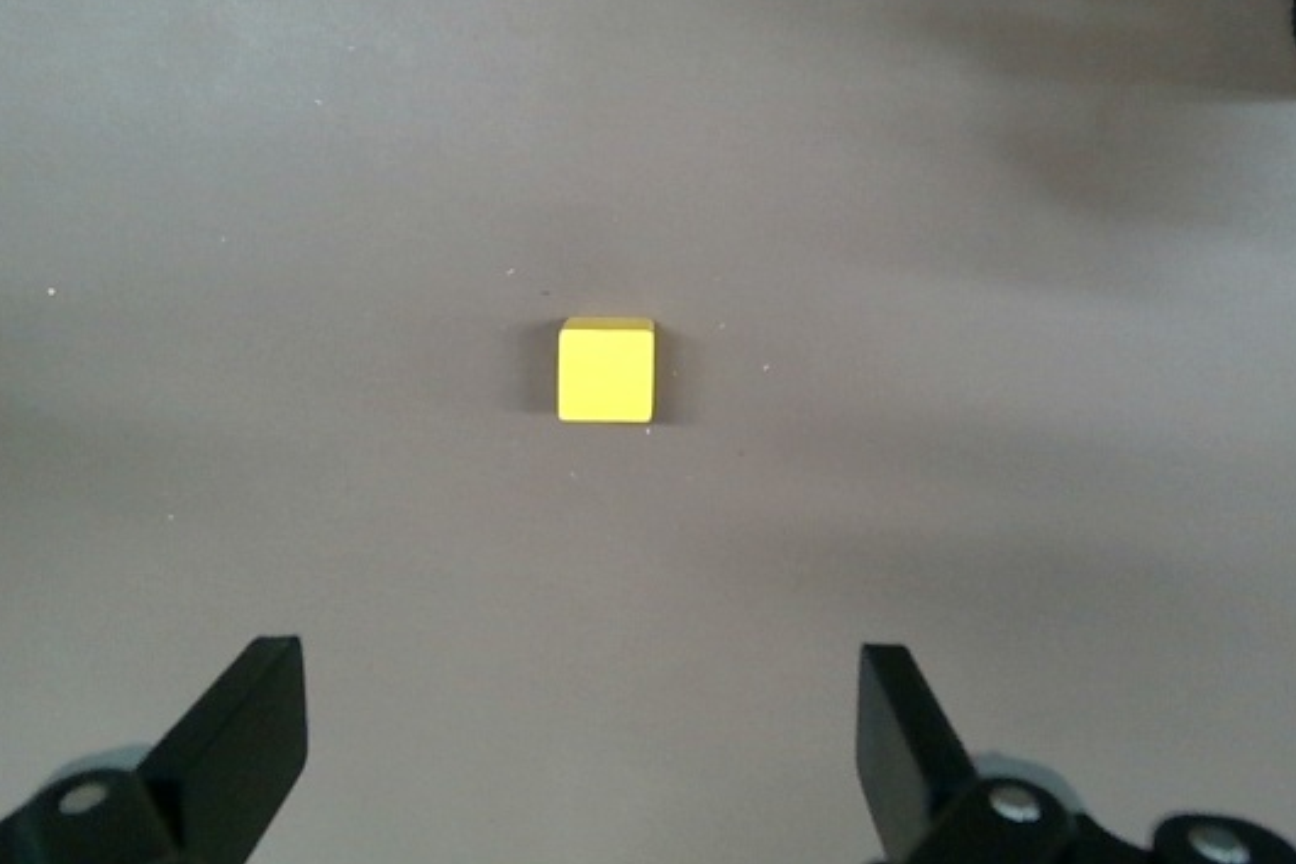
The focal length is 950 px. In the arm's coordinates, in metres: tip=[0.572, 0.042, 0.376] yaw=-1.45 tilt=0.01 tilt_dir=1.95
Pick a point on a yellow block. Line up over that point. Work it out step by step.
Yellow block: at (606, 350)
Where the gripper would land: (632, 359)
Gap right in the image ≈ -0.013 m
Gap up in the image ≈ 0.006 m
Image right, in the arm's axes = (cos(yaw), sin(yaw)) = (cos(-1.45), sin(-1.45)) = (0.121, -0.993)
Image up, in the arm's axes = (-sin(yaw), cos(yaw)) = (0.993, 0.121)
Move = gap right * image right + gap up * image up = -0.013 * (0.121, -0.993) + 0.006 * (0.993, 0.121) = (0.004, 0.014) m
Target = tip + move = (0.572, 0.042) + (0.004, 0.014) = (0.576, 0.056) m
Length of the move = sqrt(0.004^2 + 0.014^2) = 0.015 m
Lined up before the move (within 0.02 m)? 0.015 < 0.02, so yes
